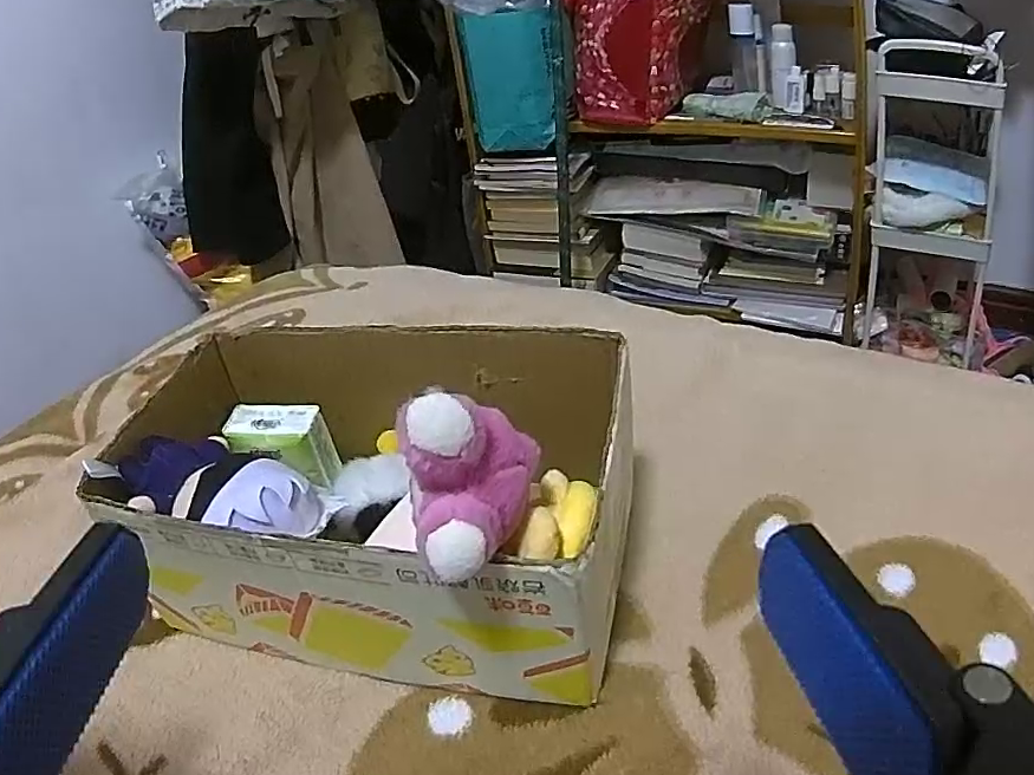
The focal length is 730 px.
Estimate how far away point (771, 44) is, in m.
1.036
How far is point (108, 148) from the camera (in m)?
1.297
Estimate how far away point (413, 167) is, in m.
1.378
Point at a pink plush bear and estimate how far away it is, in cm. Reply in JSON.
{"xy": [462, 469], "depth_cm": 23.5}
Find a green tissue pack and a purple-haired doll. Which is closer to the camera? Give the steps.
Green tissue pack: pixel (287, 436), depth ~ 37.1 cm
Purple-haired doll: pixel (232, 486), depth ~ 31.0 cm
Compare the depths: 31.0 < 37.1
Closer to the camera: purple-haired doll
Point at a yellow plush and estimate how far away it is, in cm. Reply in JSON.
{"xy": [555, 519], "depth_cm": 26.5}
